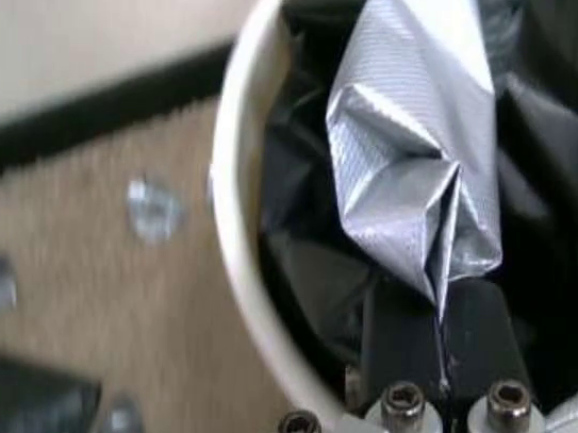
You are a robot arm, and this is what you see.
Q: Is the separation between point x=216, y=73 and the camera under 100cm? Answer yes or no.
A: Yes
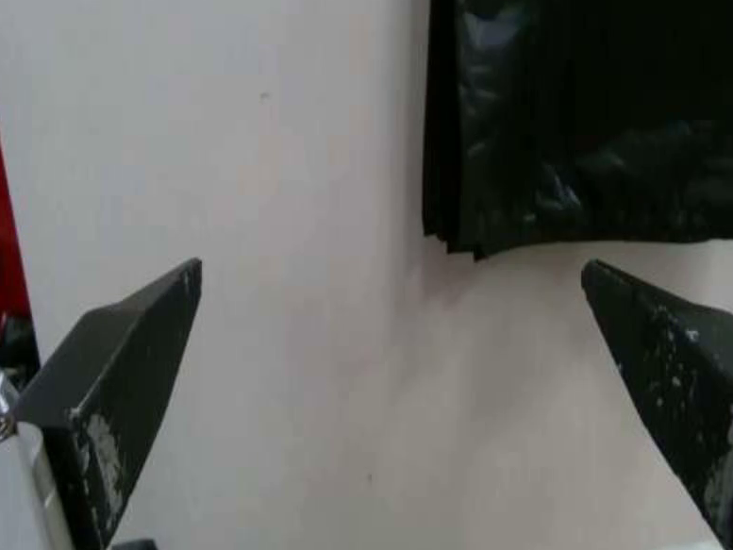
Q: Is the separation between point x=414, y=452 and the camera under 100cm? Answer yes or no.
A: Yes
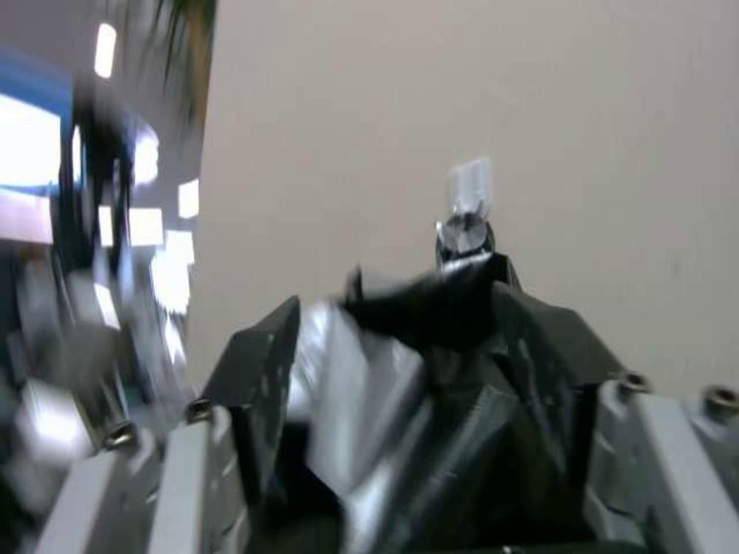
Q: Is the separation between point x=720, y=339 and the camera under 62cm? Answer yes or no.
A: Yes
